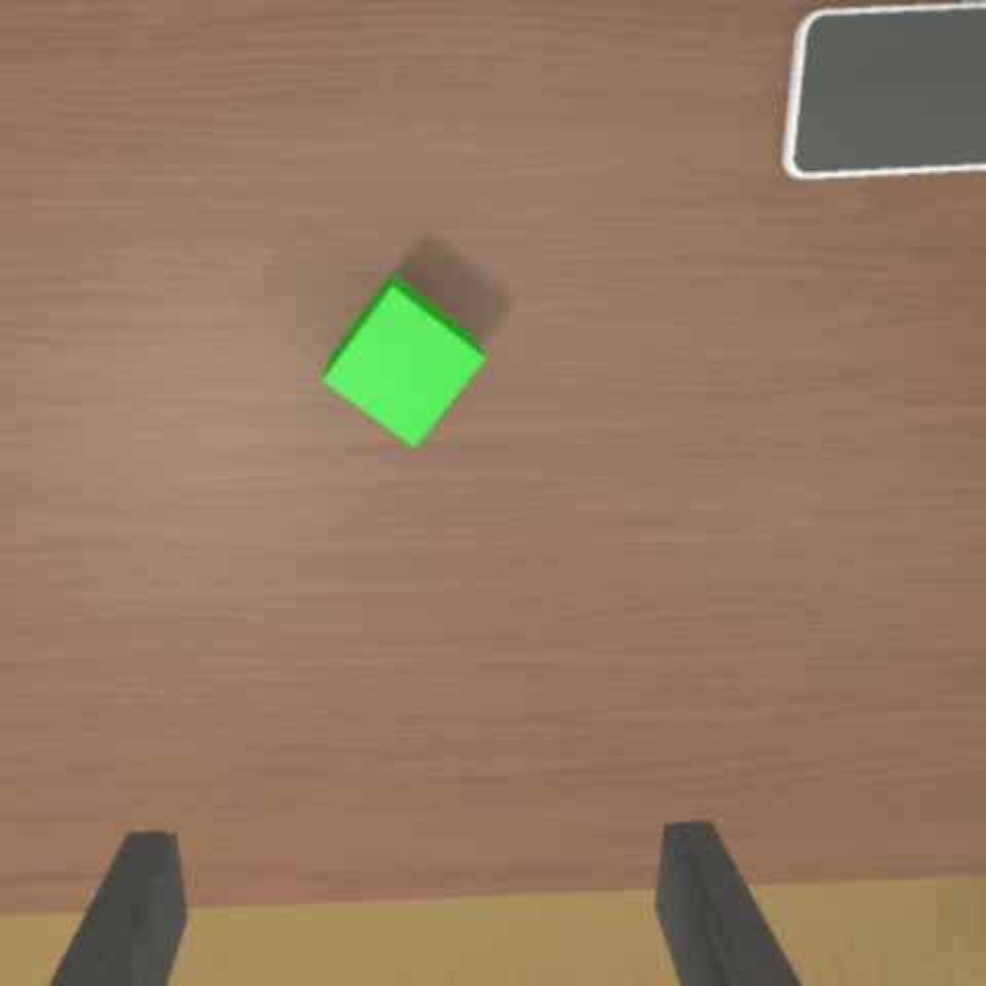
Check whether the phone lies right of the TCP.
yes
Left or right: where is the point at [263, 251] relative to the jaws?
left
which direction should the robot hand go, and how much, to face the block straight on
0.2 inches left, 0.9 inches up
Lateral offset, tool tip to the point at [689, 479]?
5.8 inches right
How much lateral travel brings the tool tip in line with the point at [284, 321]?
2.5 inches left
How much further along its pointing direction must the tool tip go to reach the level of the phone?
approximately 12.5 inches
The block: how far in front of the fingers, along the direction the hand points?
approximately 10.6 inches
Give the depth of the point at [689, 479] relative to the camera.
approximately 17.6 inches
